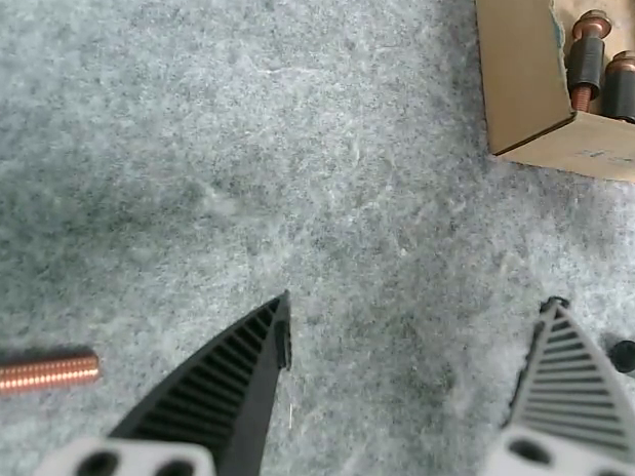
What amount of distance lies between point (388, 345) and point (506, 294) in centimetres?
7.2

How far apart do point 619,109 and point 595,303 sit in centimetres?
11.9

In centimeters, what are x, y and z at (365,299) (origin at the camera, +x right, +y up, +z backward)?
(2.1, -2.6, -19.9)

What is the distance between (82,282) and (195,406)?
9.1cm

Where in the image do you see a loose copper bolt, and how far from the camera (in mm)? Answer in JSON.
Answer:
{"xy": [43, 371], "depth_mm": 143}

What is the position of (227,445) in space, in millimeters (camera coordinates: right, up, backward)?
(-16, -36, -82)

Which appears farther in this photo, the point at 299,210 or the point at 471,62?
the point at 471,62

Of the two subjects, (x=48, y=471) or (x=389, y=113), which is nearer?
(x=48, y=471)

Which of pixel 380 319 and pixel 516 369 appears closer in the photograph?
pixel 380 319

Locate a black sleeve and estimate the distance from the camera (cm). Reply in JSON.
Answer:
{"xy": [627, 355], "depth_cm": 24.3}

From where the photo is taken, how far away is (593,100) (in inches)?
11.21

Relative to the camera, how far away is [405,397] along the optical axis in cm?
19.6

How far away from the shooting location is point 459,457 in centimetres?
19.9

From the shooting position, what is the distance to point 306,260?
0.631 feet

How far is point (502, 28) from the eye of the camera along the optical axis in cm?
24.5

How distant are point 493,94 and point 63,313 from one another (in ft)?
0.74

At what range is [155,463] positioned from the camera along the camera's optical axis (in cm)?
7.2

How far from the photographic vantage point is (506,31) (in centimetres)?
24.2

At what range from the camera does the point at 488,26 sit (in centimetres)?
25.6
